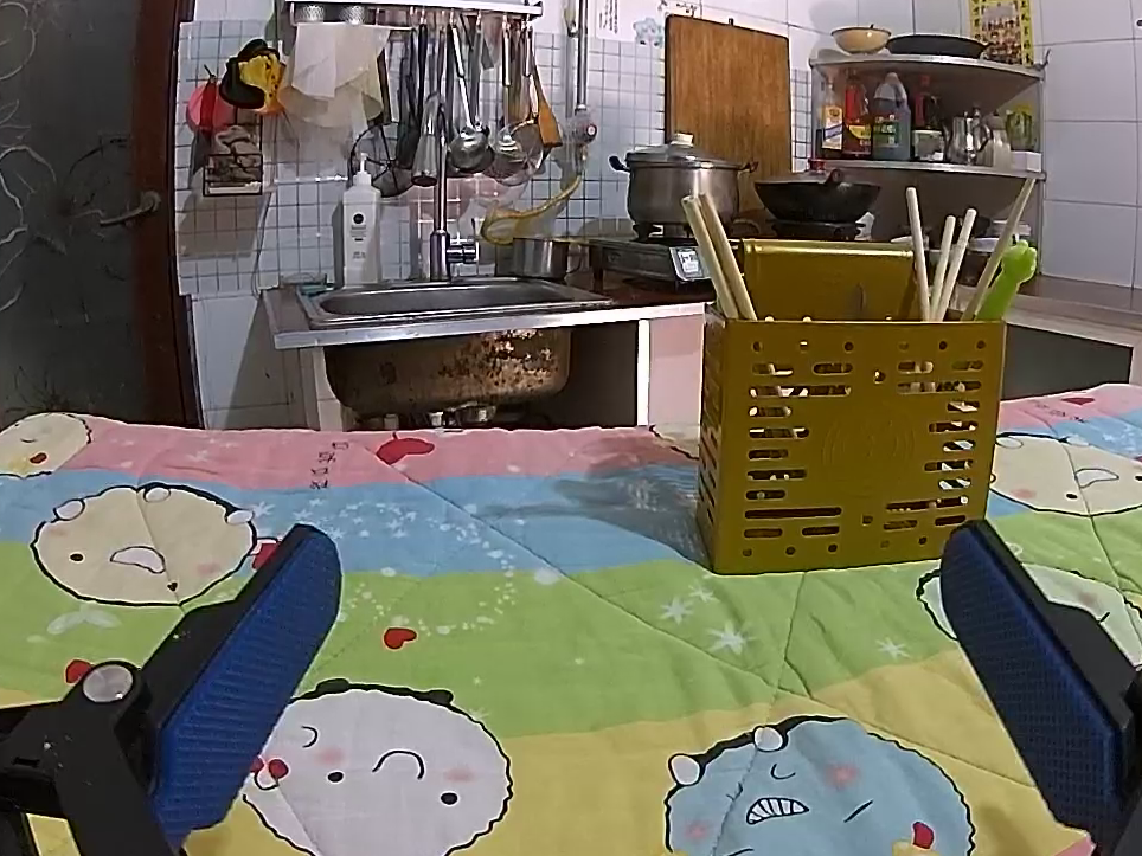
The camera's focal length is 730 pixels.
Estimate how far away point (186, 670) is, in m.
0.065
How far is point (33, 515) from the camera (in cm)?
31.2
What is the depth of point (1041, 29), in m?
1.934
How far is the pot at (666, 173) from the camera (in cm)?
157.5
